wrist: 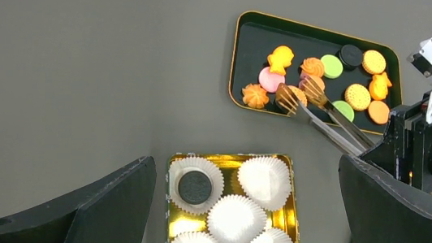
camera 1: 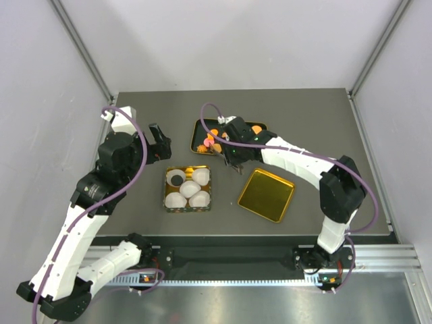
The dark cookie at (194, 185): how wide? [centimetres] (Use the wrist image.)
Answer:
4.5 centimetres
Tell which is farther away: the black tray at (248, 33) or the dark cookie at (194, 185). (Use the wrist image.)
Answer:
the black tray
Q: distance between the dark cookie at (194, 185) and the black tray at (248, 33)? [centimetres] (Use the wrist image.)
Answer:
28.0 centimetres
